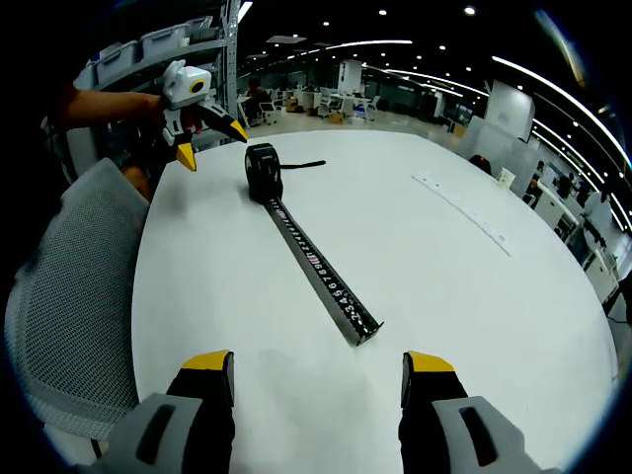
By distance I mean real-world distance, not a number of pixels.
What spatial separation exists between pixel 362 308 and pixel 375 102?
220.10 inches

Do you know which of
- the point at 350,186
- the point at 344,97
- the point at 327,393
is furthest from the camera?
the point at 344,97

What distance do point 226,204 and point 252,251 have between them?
0.400 feet

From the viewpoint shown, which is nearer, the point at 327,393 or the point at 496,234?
the point at 327,393

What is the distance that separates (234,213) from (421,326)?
286 millimetres

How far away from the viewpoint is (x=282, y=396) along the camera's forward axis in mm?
135

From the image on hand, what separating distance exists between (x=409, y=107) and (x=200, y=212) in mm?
6279

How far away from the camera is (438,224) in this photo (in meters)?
0.311

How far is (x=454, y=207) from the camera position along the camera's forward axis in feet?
1.193

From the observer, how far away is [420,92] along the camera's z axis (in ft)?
13.300

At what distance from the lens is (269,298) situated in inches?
7.82

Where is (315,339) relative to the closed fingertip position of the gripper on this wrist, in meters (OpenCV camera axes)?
(-0.007, 0.016, 0.048)

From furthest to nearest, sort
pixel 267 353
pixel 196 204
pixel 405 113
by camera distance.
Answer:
1. pixel 405 113
2. pixel 196 204
3. pixel 267 353

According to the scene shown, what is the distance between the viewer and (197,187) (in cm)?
35.6

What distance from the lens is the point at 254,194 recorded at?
31.8cm

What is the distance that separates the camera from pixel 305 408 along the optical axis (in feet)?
0.424

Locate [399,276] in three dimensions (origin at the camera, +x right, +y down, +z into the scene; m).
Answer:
(0.093, 0.029, 0.230)

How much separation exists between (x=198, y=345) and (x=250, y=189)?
25.8cm

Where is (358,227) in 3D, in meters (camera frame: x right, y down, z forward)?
(0.055, -0.032, 0.284)

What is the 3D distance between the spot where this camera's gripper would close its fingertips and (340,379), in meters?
0.052

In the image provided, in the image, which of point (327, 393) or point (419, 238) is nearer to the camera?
point (327, 393)

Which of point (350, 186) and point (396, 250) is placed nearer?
point (396, 250)

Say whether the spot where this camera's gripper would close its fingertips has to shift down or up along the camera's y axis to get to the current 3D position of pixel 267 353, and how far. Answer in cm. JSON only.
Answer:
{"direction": "down", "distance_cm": 2.5}

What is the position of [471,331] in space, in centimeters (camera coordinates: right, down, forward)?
(17.3, 9.1, 17.9)

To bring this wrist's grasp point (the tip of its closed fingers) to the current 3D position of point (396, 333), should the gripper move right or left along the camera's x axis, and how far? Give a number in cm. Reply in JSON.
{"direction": "right", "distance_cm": 7.0}

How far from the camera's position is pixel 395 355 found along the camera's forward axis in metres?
0.165

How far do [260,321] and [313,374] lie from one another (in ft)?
0.225
